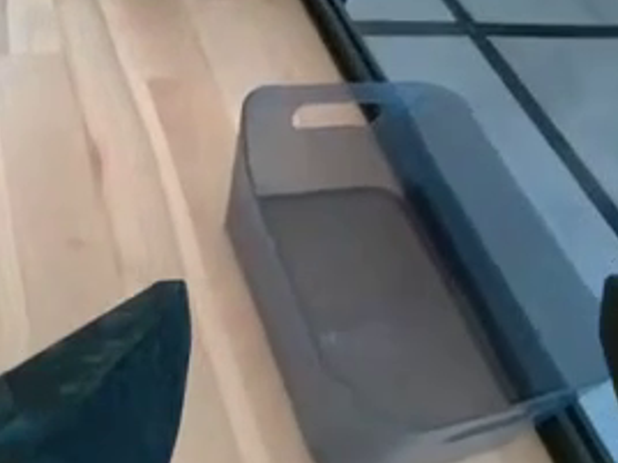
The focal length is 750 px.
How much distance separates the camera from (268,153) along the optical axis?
424mm

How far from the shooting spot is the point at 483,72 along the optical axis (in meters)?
2.106

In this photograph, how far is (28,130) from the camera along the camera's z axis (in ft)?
1.424

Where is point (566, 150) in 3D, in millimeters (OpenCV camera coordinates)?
(689, -218, 1989)

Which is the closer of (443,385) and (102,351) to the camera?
(102,351)

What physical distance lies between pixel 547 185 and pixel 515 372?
155.7cm

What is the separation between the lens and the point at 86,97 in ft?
1.521

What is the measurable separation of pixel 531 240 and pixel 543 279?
21 millimetres

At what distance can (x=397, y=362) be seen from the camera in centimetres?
40.6

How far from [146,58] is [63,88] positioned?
6.5 centimetres

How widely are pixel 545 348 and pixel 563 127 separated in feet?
5.919

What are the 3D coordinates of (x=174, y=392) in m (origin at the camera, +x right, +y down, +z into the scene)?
(-0.018, 0.021, 0.100)

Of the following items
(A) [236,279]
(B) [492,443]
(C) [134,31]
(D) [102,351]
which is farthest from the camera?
(C) [134,31]

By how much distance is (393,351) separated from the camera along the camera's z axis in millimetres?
409

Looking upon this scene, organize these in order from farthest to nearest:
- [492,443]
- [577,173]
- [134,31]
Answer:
[577,173], [134,31], [492,443]

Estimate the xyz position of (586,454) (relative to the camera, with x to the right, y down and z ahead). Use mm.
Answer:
(141, 113, 384)

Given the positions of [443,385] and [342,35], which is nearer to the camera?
[443,385]

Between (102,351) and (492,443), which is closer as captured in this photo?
(102,351)

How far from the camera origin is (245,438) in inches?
14.06

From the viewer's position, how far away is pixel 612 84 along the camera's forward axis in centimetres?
227.6

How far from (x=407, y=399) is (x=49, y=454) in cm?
34.2

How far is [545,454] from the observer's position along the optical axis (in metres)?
0.398

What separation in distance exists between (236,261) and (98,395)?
1.134 feet
